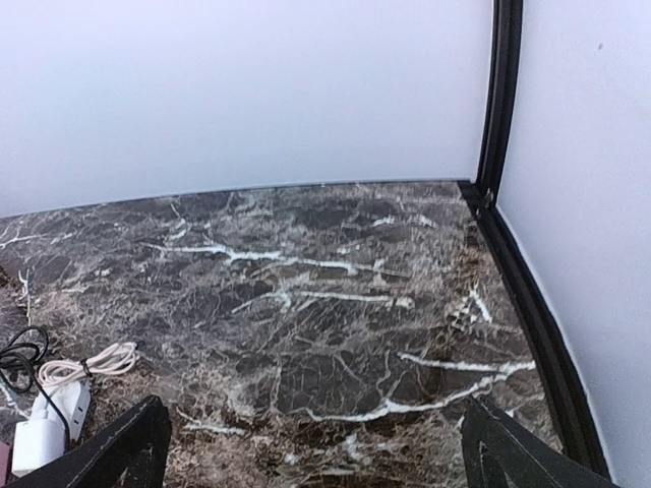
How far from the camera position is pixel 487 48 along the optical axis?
1.223 feet

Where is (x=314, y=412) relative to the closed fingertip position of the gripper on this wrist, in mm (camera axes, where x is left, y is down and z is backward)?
(1, 69, -139)

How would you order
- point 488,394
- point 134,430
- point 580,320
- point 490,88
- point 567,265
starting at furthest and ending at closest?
point 490,88
point 567,265
point 580,320
point 488,394
point 134,430

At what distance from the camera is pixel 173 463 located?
204mm

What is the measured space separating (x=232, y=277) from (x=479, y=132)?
0.391 metres

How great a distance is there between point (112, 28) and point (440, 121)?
1.600 ft

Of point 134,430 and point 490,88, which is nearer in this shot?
point 134,430

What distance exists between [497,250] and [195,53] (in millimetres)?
453

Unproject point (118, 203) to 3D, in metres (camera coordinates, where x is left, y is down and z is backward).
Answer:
(0.326, -0.068, -0.511)

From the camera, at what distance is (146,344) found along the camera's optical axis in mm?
291

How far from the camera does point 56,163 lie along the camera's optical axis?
50.6cm

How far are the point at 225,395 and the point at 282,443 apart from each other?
61 millimetres

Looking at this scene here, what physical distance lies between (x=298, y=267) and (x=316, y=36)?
11.32 inches

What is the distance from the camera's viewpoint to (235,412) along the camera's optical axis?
0.237m

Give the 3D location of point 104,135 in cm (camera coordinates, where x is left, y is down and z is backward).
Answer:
(34.4, -17.7, -47.6)

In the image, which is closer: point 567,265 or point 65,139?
point 567,265

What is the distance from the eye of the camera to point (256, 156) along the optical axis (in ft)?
1.628

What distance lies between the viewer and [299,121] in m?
0.461

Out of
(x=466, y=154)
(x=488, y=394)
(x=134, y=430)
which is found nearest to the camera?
(x=134, y=430)

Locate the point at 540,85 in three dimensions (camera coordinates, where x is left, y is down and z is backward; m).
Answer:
(-0.262, -0.186, -0.320)

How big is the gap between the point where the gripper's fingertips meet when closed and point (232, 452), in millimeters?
162

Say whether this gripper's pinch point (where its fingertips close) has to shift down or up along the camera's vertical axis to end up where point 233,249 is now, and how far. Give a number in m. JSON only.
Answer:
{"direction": "up", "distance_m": 0.046}

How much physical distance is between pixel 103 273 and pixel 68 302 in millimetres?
58

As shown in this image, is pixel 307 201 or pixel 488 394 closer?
pixel 488 394

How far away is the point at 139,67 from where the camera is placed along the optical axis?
1.345 ft

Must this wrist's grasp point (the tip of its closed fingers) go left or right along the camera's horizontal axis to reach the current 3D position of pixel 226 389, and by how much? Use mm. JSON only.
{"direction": "left", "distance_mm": 71}

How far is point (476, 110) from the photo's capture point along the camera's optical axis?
430mm
